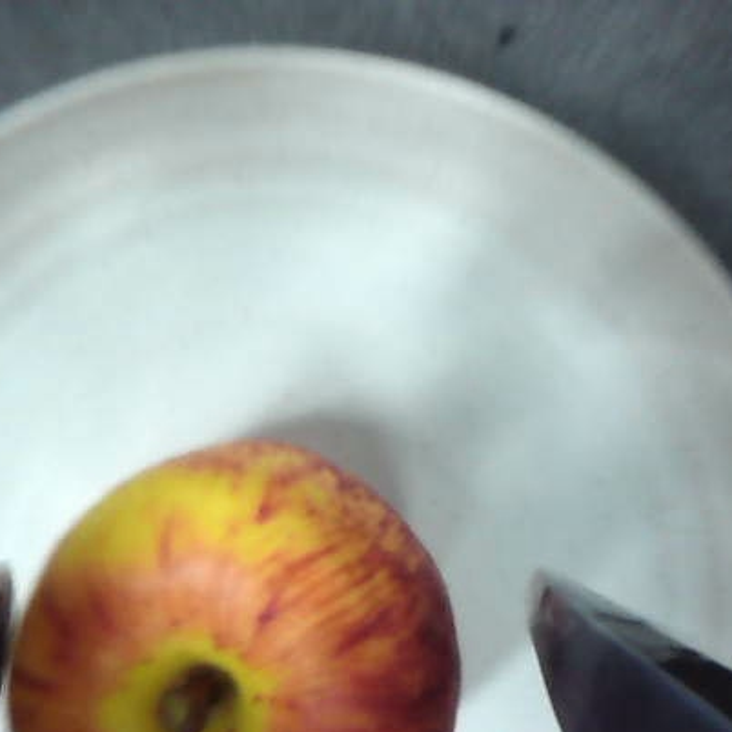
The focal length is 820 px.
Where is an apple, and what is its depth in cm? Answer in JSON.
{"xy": [235, 641], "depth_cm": 10.5}
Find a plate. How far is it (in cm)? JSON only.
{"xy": [348, 255], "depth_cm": 17.3}
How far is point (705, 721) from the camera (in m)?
0.092
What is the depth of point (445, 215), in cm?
16.5
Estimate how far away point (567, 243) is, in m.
0.156
